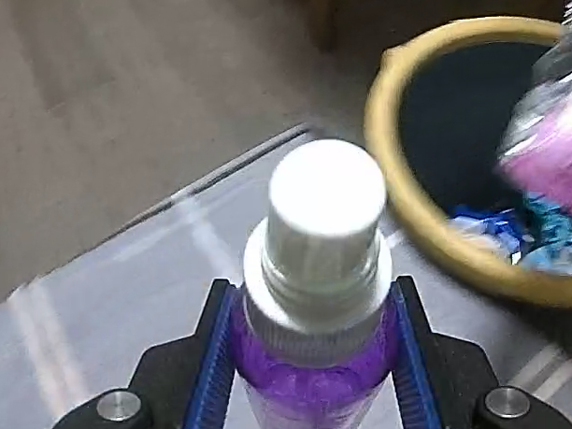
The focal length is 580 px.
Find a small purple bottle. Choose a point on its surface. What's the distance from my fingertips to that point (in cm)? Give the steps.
Where the fingertips would meet: at (312, 308), depth: about 13.1 cm
Small purple bottle: at (312, 330), depth: about 8.8 cm
Forward = object depth - fingertip depth = 8.8 - 13.1 = -4.3 cm
Right of the fingertips: about 0.0 cm
Down from the fingertips: about -0.8 cm
Straight-line distance = sqrt(forward^2 + right^2 + down^2) = sqrt((-4.3)^2 + 0.0^2 + (-0.8)^2) = 4.4 cm
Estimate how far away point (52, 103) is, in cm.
81.2
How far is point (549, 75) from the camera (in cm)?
22.9
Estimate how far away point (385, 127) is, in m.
0.381
